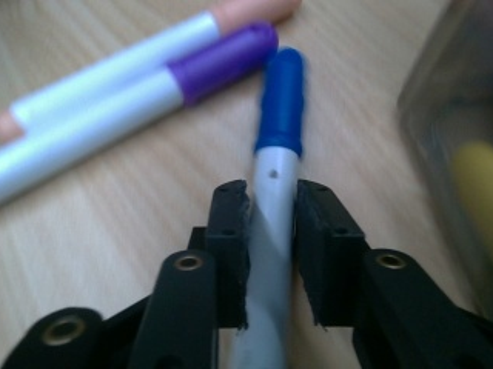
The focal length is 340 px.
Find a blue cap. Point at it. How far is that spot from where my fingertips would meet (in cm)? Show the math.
Where the fingertips would meet: at (269, 204), depth ≈ 11.2 cm
Blue cap: at (282, 100), depth ≈ 11.5 cm
Ahead = object depth - fingertip depth = 11.5 - 11.2 = 0.3 cm
Right of the fingertips ≈ 0.5 cm
Down from the fingertips ≈ -3.5 cm
Total distance = √(ahead² + right² + down²) = √(0.3² + 0.5² + (-3.5)²) = 3.5 cm
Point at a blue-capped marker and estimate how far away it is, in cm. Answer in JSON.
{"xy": [261, 342], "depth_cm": 7.5}
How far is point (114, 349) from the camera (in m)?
0.06
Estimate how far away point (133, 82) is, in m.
0.12
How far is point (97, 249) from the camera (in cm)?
10.9
